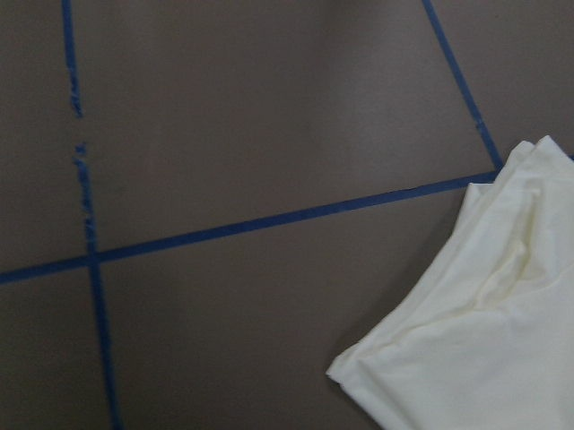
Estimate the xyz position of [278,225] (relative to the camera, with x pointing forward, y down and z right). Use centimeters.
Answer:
(41.7, 0.8, -0.9)

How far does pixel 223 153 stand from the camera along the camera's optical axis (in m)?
0.45

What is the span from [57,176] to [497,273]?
0.43 meters

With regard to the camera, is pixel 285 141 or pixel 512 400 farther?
pixel 285 141

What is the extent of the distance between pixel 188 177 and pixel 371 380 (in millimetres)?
261

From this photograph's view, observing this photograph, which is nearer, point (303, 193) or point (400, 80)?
point (303, 193)

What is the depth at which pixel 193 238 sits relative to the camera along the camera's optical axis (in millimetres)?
403

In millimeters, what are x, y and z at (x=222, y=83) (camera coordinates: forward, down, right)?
(475, -153, -74)

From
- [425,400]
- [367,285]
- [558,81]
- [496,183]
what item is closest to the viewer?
[425,400]

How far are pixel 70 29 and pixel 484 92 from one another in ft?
1.51

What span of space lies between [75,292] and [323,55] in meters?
0.36

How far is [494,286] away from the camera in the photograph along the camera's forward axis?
0.39m

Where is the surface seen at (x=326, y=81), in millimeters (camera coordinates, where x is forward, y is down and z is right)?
(476, -155, 45)

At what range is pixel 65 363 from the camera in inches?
13.79

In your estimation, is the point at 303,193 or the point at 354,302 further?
the point at 303,193

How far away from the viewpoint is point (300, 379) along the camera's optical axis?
355mm

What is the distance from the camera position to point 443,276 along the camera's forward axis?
1.273ft

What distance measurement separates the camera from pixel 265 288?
388mm

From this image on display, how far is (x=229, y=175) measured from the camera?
0.44 metres

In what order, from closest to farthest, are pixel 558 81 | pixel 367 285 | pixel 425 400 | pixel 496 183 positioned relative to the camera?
pixel 425 400 < pixel 367 285 < pixel 496 183 < pixel 558 81

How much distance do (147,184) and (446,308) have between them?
1.018 ft

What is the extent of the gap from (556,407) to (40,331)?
1.476 feet

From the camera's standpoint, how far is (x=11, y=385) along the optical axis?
1.130 ft
